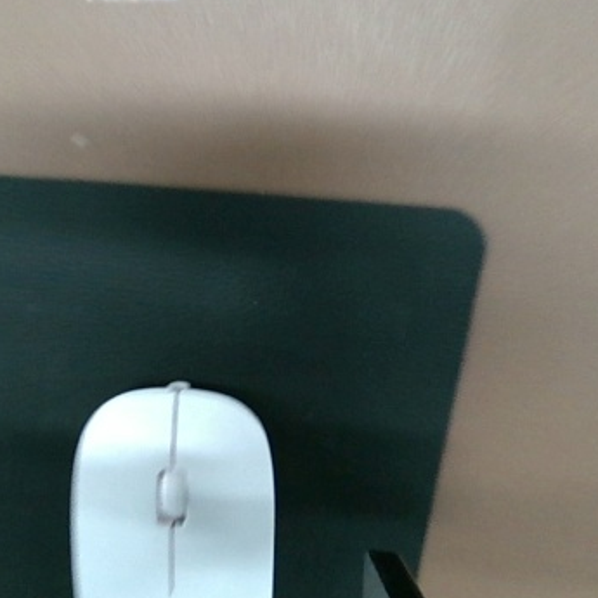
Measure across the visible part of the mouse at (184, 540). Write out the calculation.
Real span ≈ 6.2 cm
Endpoints: (71, 540), (273, 540)
Span in pixels = 273 − 71 = 202 px
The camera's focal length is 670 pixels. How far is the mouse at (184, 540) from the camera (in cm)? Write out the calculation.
Distance from the camera = focal length × real span ÷ span in pixels = 670 × 6.2 ÷ 202 = 20.6 cm
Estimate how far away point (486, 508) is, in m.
0.20
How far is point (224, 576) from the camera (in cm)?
20.7
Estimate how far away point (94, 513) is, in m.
0.20
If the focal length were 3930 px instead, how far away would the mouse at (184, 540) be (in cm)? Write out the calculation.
Distance from the camera = focal length × real span ÷ span in pixels = 3930 × 6.2 ÷ 202 = 120.6 cm
